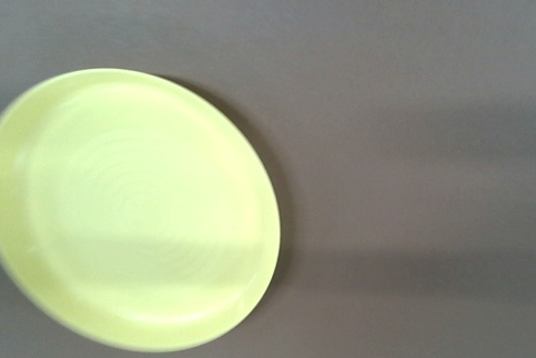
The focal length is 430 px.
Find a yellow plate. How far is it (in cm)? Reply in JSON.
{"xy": [130, 214], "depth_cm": 27.8}
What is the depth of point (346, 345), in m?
0.31
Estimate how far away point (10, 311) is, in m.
0.31
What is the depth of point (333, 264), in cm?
28.6
